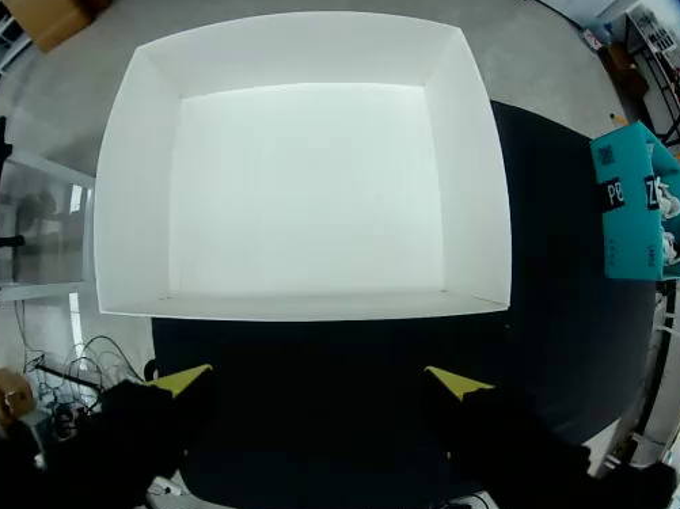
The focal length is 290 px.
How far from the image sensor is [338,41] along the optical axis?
277 mm

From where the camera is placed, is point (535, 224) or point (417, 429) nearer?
point (417, 429)

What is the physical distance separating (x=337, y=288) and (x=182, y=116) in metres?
0.336

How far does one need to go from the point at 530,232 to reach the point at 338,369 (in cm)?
35.3

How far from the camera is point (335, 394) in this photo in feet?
1.126

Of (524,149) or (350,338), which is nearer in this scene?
(350,338)

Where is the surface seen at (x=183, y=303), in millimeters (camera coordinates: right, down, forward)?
(-174, 54, 282)

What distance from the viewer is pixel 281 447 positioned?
33.4cm

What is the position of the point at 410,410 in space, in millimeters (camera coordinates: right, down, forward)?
(103, 217, 350)

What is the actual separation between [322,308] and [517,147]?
1.336 feet

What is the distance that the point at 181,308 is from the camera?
23.2cm

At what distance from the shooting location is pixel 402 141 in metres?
0.361

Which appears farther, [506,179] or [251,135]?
[506,179]

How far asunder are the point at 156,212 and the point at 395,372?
0.373m

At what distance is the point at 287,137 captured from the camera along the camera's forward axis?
0.350 meters

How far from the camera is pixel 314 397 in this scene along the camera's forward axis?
1.119ft

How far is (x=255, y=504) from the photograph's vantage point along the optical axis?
0.325 meters

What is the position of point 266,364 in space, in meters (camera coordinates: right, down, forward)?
(-0.093, 0.141, 0.338)

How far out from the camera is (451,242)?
13.29 inches

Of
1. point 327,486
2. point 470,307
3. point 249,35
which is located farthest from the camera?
point 327,486

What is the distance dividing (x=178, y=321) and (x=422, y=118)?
440 mm

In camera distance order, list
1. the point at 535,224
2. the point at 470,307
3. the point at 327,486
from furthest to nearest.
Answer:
the point at 535,224 → the point at 327,486 → the point at 470,307

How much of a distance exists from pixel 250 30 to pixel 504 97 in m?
1.539
